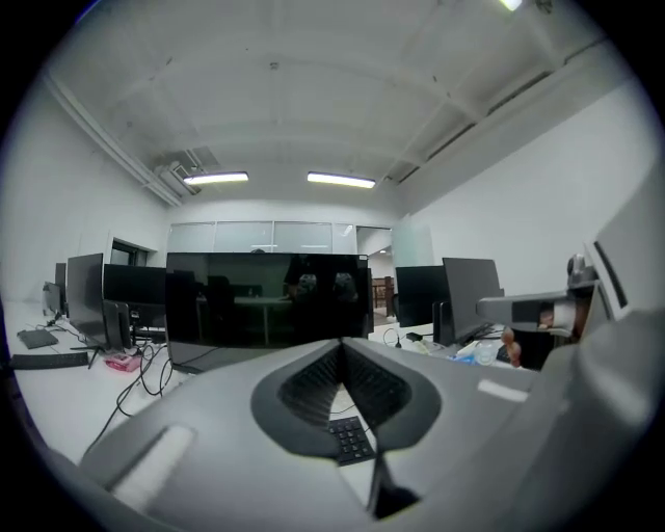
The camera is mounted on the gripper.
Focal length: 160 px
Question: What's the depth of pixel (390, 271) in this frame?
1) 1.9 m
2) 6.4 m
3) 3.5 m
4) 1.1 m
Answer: 3

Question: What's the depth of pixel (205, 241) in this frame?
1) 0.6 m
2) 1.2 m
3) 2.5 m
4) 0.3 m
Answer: 3

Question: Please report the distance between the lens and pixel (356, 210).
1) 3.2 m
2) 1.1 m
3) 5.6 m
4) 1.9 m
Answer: 1

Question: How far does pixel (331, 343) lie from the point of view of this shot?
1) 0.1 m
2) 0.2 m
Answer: 1

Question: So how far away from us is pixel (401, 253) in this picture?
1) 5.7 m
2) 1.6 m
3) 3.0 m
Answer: 3

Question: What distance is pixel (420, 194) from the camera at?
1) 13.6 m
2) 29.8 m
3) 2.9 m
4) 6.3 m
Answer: 3

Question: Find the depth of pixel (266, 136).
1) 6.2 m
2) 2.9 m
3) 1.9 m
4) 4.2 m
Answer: 3

